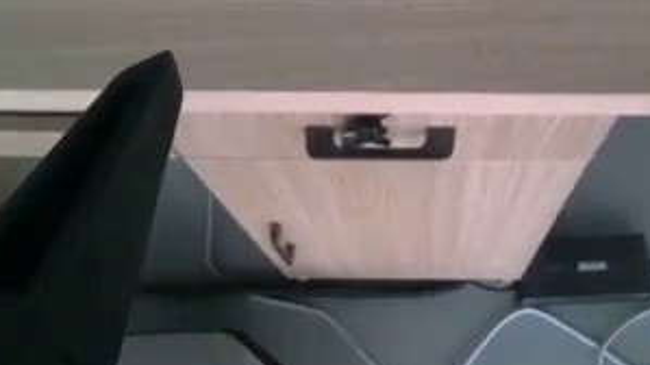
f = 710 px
For the surface at column 303, row 16 versus the surface at column 427, row 285, closer to the camera is the surface at column 303, row 16.
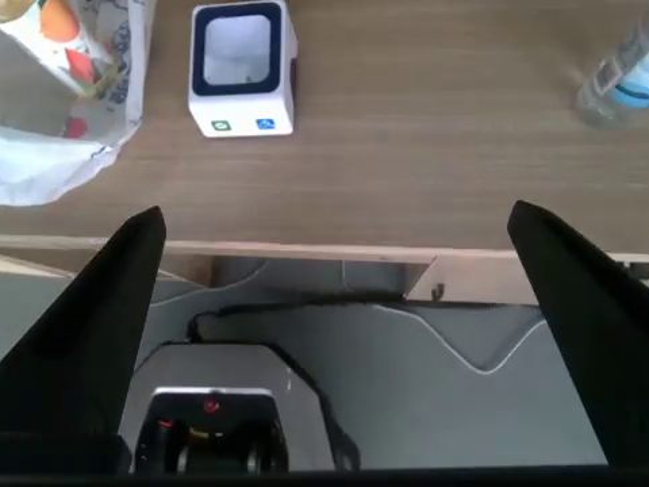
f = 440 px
For the surface at column 398, row 460 versus the surface at column 38, row 118, closer to the camera is the surface at column 38, row 118.
